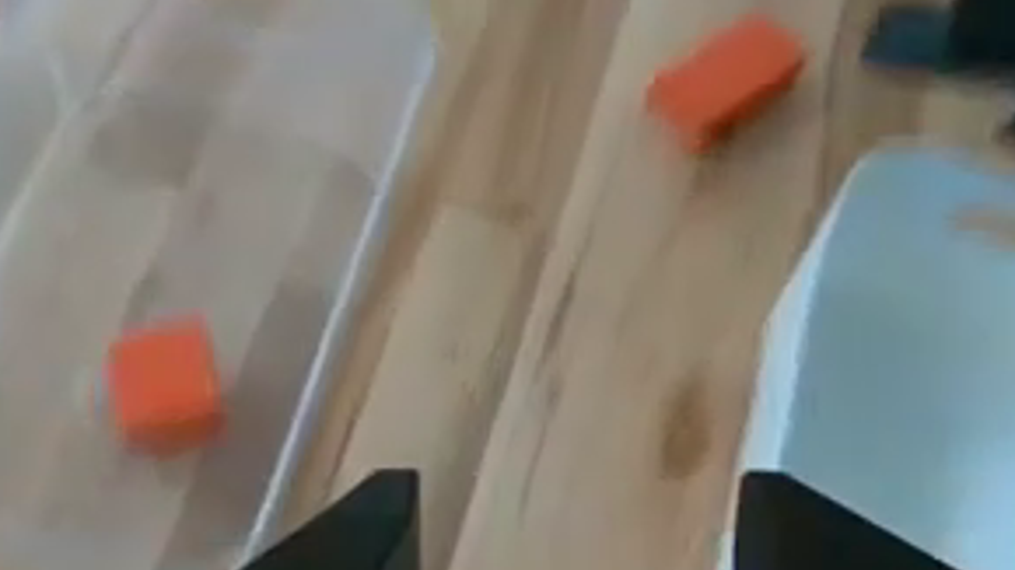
Would someone who claims the orange block located at column 733, row 78 lies right of the image centre be mistaken?

No.

If the arm reached for the image centre instead of the orange block located at column 733, row 78, which way would it need to shift to reach the orange block located at column 733, row 78, left or right?

Right.

